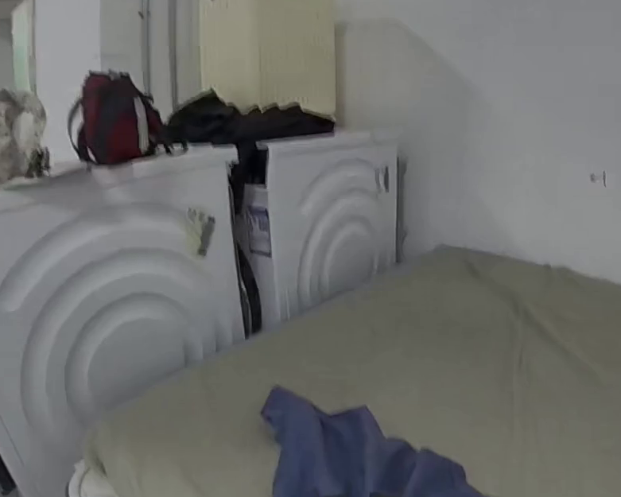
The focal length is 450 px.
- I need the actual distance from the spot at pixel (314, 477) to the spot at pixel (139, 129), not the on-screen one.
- Somewhere around 66.4 centimeters.
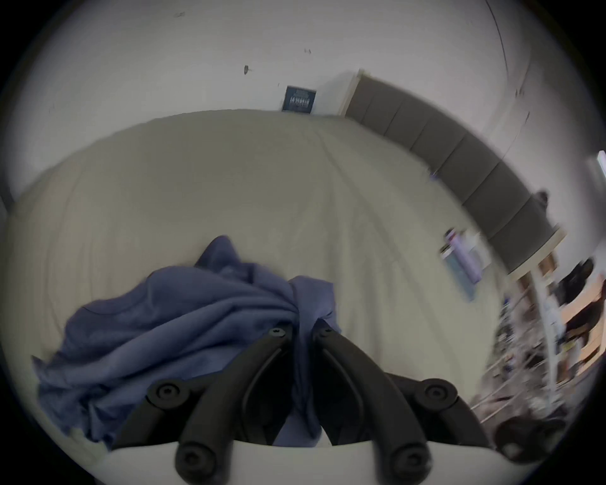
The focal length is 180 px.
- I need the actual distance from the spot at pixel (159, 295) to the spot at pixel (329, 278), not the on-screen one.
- Somewhere around 16.7 centimeters.
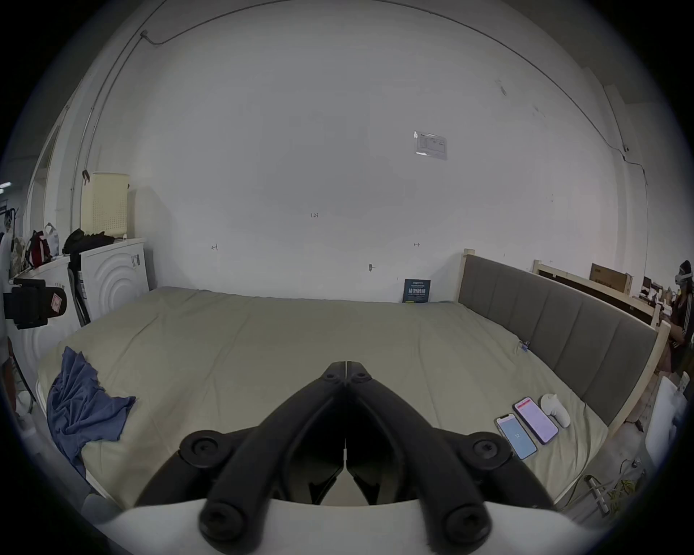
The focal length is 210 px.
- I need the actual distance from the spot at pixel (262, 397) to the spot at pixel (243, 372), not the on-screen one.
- Somewhere around 11.6 centimeters.
